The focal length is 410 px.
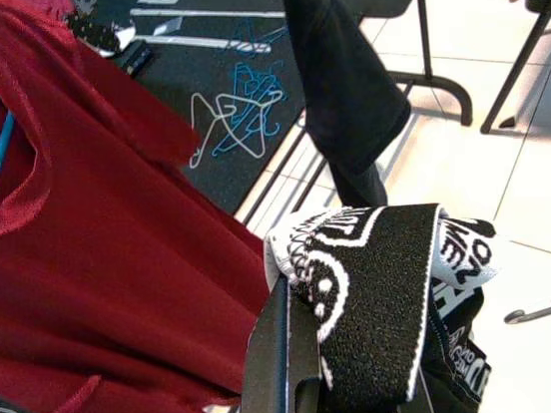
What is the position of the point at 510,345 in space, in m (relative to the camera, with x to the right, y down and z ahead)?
(0.468, 0.277, 0.780)

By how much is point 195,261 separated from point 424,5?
0.777 m

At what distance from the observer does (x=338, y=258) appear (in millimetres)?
74

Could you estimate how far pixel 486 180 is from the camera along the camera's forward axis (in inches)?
38.78

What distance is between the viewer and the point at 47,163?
12.69 inches

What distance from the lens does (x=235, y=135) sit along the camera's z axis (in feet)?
4.584

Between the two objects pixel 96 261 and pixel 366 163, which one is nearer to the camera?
pixel 96 261

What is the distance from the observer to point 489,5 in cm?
131.0

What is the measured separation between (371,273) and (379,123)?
18.62 inches

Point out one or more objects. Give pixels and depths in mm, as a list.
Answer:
- white lettered waistband (369,302): 65 mm

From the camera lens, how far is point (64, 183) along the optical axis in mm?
333

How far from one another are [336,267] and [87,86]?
0.388 metres

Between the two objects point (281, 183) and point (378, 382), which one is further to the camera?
point (281, 183)

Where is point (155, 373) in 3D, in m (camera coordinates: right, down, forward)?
(-0.114, 0.160, 0.390)

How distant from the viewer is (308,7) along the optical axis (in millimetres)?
392

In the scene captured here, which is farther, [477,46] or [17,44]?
[477,46]

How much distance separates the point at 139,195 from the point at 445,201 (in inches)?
32.00

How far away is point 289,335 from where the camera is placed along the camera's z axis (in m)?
0.071
